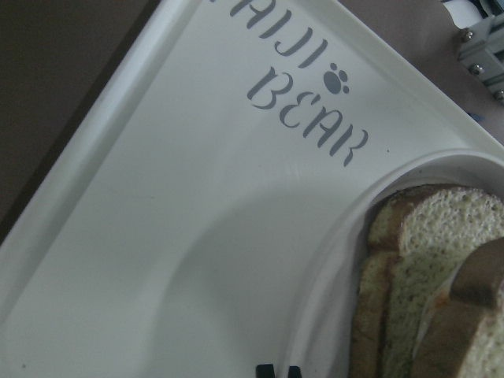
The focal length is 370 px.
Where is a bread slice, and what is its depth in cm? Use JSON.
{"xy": [428, 227], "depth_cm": 16.7}
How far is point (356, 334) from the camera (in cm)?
16.6
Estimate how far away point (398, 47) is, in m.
0.26
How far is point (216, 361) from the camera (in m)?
0.19
